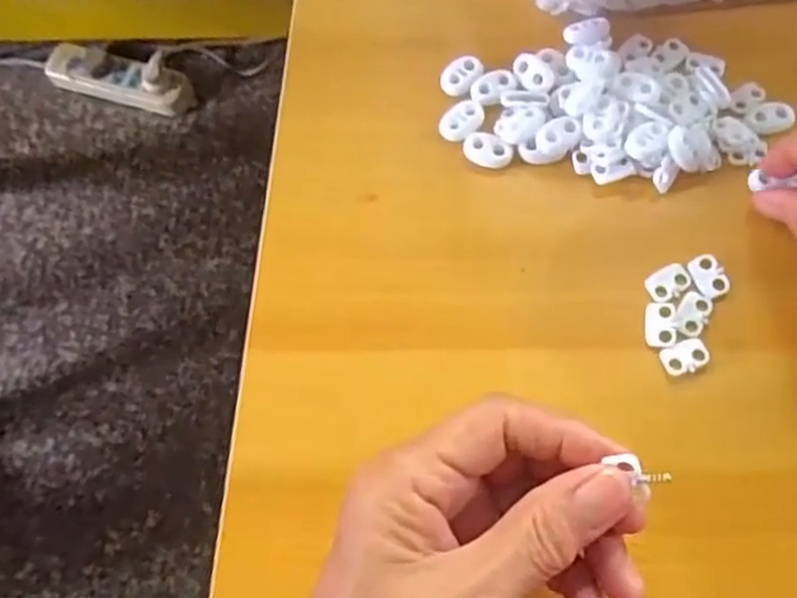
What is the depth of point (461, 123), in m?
0.344
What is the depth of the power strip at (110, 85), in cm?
99.5
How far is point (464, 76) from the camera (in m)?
0.353
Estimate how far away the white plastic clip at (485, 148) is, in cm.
34.1
